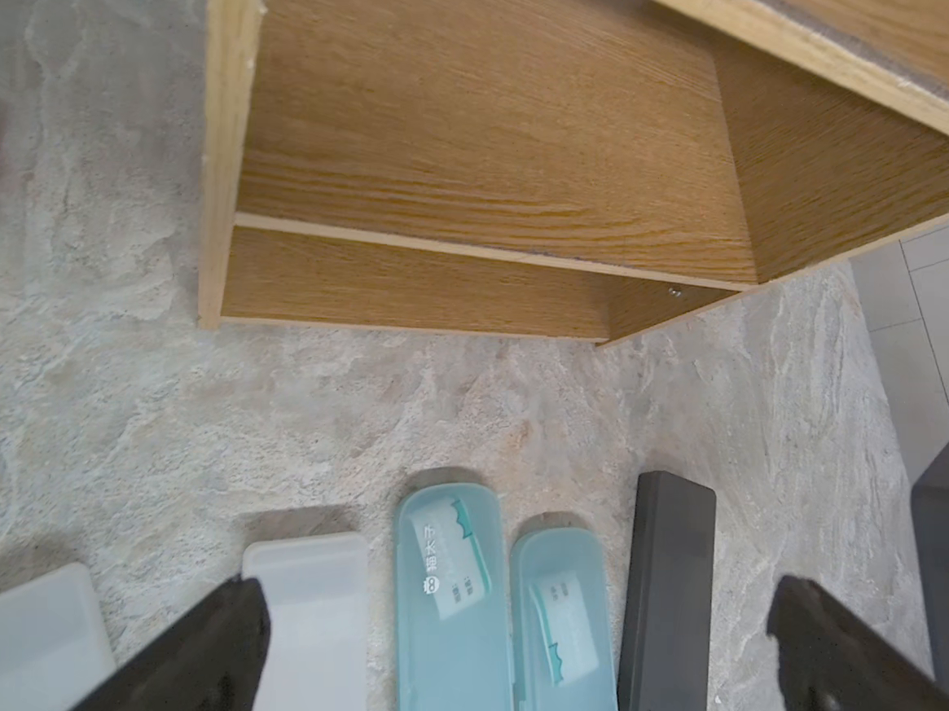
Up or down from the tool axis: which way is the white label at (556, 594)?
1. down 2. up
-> 1
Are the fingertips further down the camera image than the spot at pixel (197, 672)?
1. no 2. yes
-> 1
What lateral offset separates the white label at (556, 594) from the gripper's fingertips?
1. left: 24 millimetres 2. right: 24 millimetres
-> 2
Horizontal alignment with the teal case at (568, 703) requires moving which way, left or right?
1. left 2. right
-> 2
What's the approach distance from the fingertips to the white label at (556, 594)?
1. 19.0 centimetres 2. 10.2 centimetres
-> 1
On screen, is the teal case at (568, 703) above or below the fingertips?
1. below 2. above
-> 1
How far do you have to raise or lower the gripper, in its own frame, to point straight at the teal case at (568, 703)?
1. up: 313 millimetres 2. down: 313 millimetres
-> 2
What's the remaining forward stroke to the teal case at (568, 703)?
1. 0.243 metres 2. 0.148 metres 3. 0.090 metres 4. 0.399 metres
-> 2
